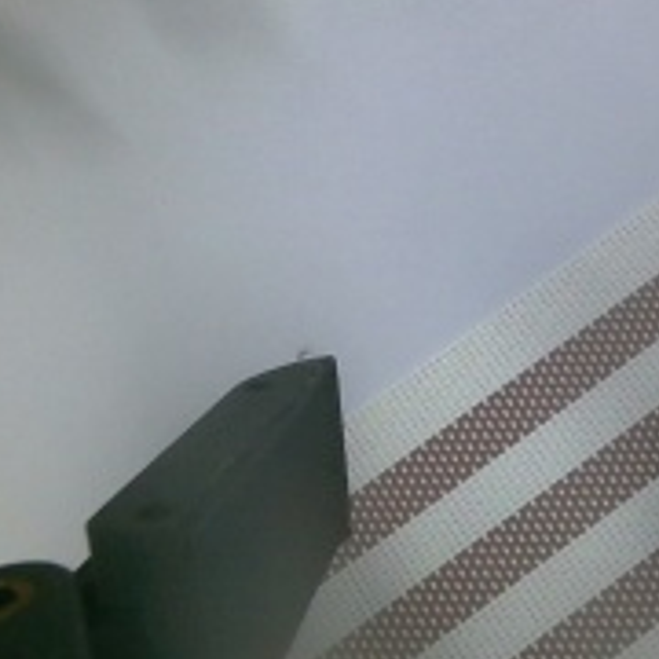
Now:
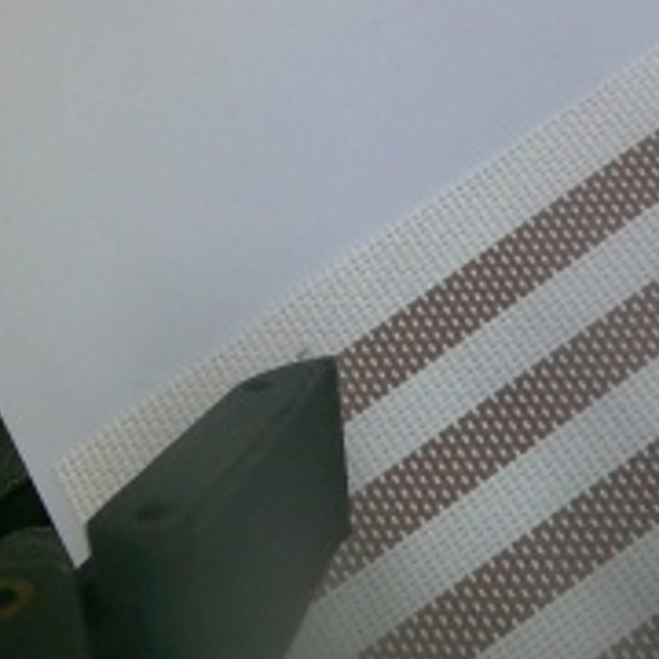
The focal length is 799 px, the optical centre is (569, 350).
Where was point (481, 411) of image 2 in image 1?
[360, 631]
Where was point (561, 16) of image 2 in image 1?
[439, 261]
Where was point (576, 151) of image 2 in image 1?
[448, 391]
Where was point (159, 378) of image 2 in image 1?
hidden
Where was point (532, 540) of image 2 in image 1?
out of view
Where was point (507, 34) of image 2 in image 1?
[390, 276]
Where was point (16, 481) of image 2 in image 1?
out of view
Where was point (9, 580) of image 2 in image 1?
on the gripper
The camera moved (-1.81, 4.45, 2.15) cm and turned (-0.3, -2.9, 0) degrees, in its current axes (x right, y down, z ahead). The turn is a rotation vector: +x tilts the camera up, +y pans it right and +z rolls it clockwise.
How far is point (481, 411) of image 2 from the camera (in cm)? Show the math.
Match in image 1: (360, 631)
Lens distortion: small
With the camera's turn undone = (360, 631) rotated by (0.3, 2.9, 0) degrees = (403, 623)
Parallax in y = 623 - 411 = 212 px
Pixels from centre = 623 - 350 = 273 px
Depth = (focal length · move down - pixels from centre · move ahead) / parallax = (799 · 4.45 - 273 · 2.15) / 212 = (3555.55 - 586.95) / 212 = 2968.6 / 212 = 14.0 cm
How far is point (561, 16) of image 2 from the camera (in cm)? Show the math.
Match in image 1: (439, 261)
Lens distortion: small
With the camera's turn undone = (439, 261) rotated by (0.3, 2.9, 0) degrees = (480, 257)
Parallax in y = 257 - 16 = 241 px
Pixels from centre = 257 - 350 = -93 px
Depth = (focal length · move down - pixels from centre · move ahead) / parallax = (799 · 4.45 - (-93) · 2.15) / 241 = (3555.55 - (-199.95)) / 241 = 3755.5 / 241 = 15.6 cm
